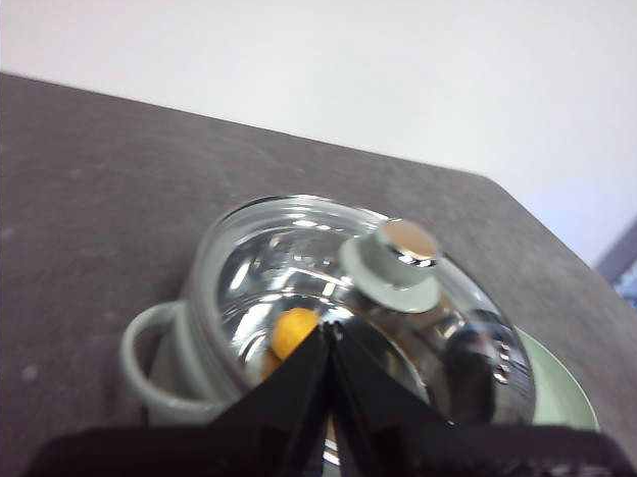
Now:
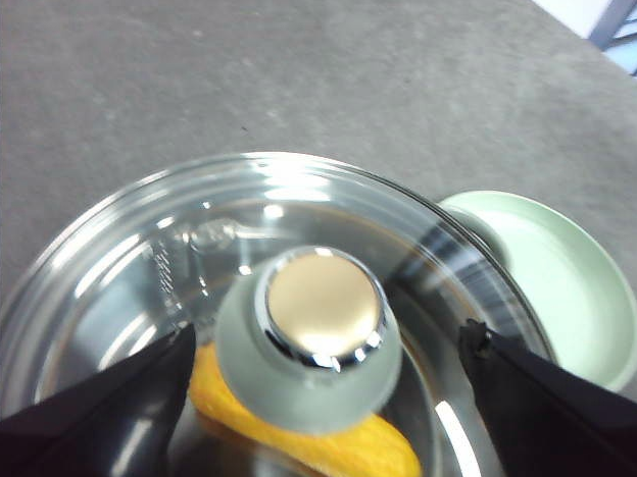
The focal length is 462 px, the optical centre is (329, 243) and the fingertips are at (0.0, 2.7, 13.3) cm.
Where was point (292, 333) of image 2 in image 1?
[398, 245]
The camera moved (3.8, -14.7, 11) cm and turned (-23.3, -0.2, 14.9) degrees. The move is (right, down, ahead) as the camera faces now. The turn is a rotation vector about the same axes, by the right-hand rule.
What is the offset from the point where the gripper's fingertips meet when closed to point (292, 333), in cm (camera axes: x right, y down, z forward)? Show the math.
In image 1: (398, 245)
Lens distortion: small
Without the rotation = (398, 245) rotated by (23.3, 0.2, -14.9) degrees = (378, 28)
Shift in y = 28 - 333 = -305 px
Pixels from centre = 28 - 243 = -215 px
Depth = (focal length * move down - pixels from centre * move ahead) / shift = (462 * (-14.7) - (-215) * 11) / (-305) = (-6791.4 - (-2365)) / (-305) = -4426.4 / (-305) = 14.5 cm
Right of the camera = (x - centre x) * depth / focal length = (292 - 329) * 14.5 / 462 = -1.2 cm
Down from the camera = (y - centre y) * depth / focal length = (333 - 243) * 14.5 / 462 = 2.8 cm
From the fingertips = (right, down, depth) - fingertips = (-1.2, 2.8, 14.5) - (0.0, 2.7, 13.3) = (-1.2, 0.1, 1.2) cm
Between the fingers? maybe
